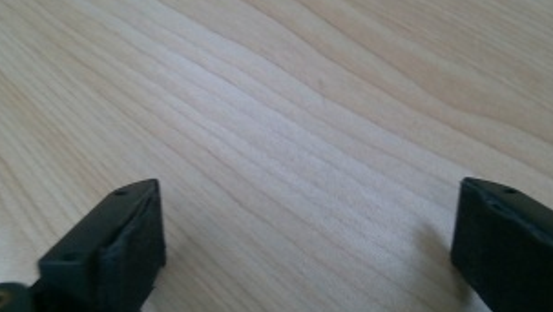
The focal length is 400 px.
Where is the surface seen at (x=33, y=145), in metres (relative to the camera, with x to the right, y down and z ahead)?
(-0.074, -0.003, 0.120)

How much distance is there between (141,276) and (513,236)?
0.225 feet

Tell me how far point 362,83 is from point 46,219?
0.104 meters

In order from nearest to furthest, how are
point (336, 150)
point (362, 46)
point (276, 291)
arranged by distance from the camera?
1. point (276, 291)
2. point (336, 150)
3. point (362, 46)

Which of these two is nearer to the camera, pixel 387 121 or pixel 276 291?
pixel 276 291

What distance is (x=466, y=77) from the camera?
0.439 feet

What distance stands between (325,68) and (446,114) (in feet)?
0.136

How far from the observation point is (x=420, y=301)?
0.323ft

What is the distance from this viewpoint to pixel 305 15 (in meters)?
0.147

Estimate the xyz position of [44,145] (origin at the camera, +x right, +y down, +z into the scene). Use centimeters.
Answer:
(-7.0, -0.3, 12.0)

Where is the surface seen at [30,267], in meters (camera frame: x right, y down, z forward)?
(-0.065, 0.029, 0.102)

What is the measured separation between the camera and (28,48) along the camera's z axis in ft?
0.453

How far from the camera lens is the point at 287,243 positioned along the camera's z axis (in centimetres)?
10.6

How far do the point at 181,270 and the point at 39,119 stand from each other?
6.8 cm

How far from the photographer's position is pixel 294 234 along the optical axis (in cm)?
10.7

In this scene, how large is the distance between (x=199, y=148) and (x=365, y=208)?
2.03 inches

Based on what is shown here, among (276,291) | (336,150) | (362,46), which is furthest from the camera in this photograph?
(362,46)

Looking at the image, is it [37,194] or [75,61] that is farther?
[75,61]

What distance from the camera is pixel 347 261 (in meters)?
0.103

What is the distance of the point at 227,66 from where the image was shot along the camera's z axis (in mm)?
135

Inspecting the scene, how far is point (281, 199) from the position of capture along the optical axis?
112 millimetres

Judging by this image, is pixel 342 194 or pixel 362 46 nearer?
pixel 342 194

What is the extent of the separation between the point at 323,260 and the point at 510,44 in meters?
0.103
